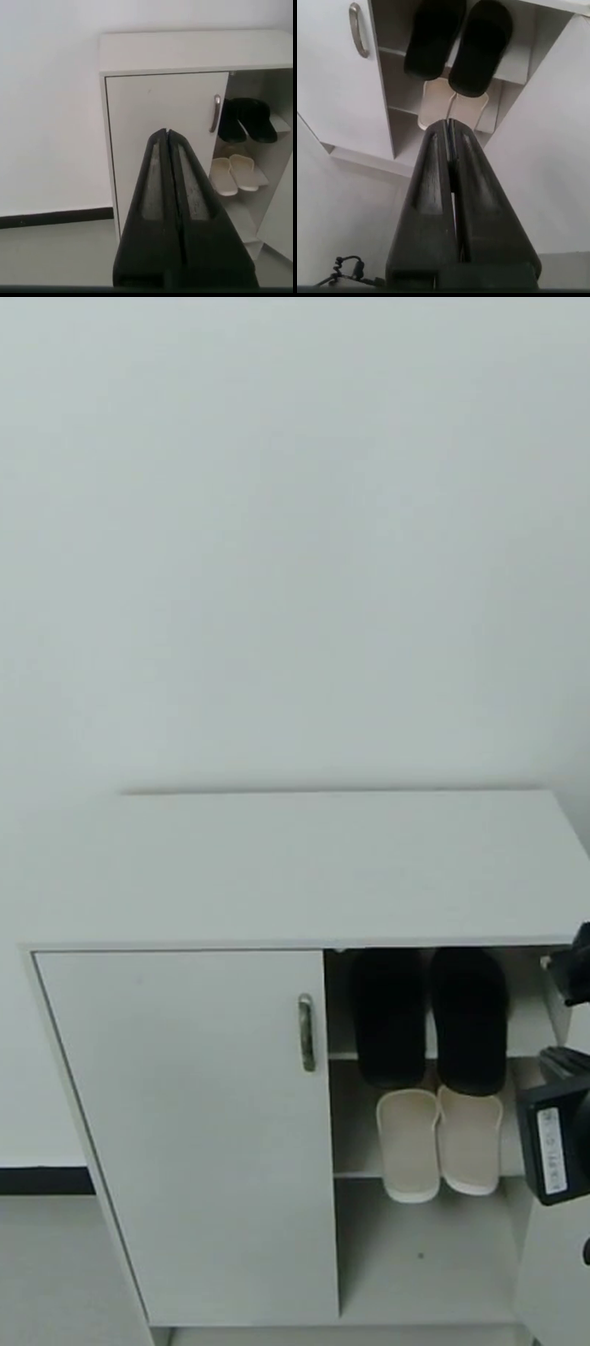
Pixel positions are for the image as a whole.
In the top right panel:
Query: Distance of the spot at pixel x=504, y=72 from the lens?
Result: About 54.8 cm.
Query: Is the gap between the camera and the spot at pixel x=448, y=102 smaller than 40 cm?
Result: No.
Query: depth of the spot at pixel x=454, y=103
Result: About 72.4 cm.
